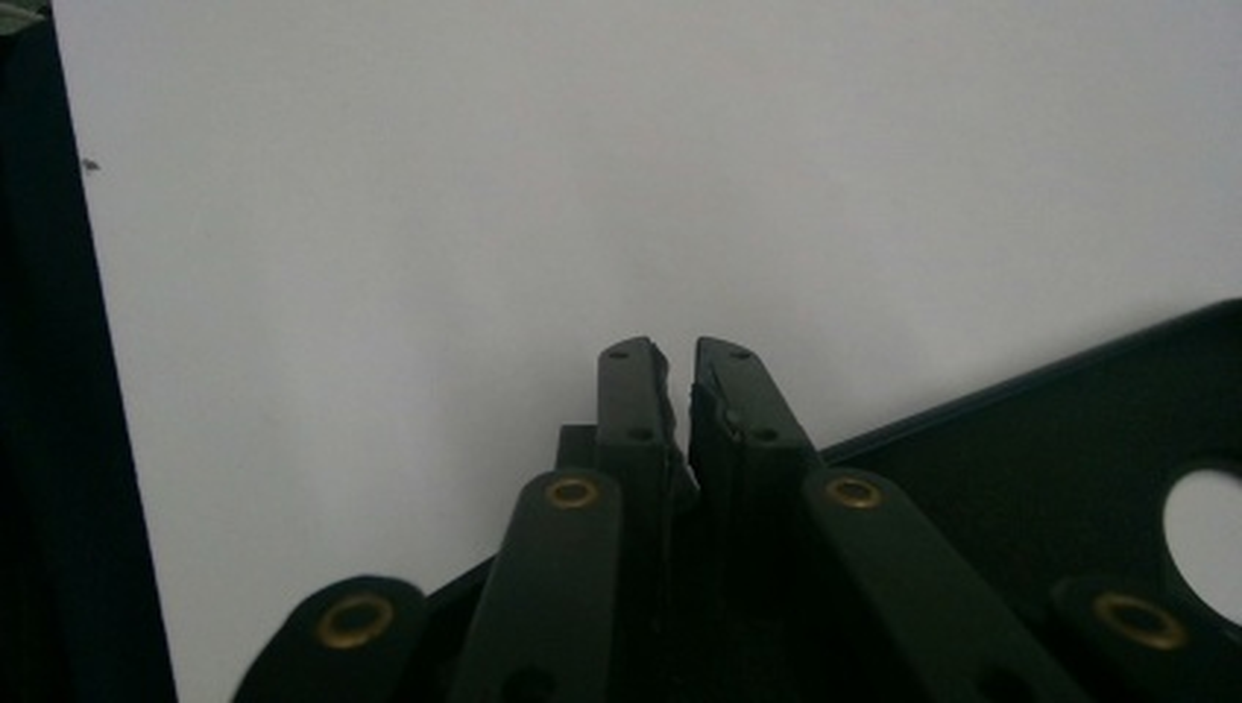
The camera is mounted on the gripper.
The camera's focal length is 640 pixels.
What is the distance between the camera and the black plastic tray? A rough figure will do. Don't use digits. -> five inches
